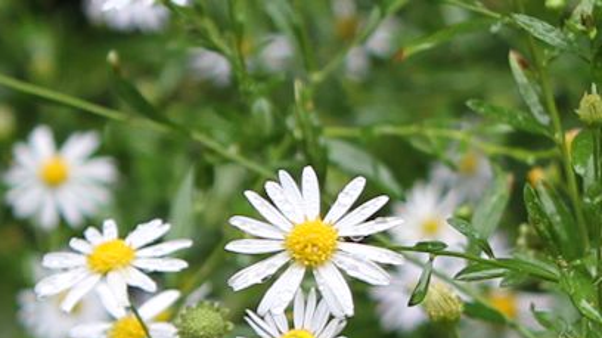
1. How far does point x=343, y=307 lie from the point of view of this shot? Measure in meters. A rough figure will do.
0.31
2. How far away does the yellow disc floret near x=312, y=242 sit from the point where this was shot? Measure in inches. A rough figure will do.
13
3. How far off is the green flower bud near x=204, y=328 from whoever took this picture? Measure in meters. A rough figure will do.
0.32
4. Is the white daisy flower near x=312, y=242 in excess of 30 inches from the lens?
no
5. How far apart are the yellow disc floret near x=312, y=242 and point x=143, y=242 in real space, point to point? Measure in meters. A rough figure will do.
0.03
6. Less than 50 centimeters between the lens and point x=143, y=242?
yes
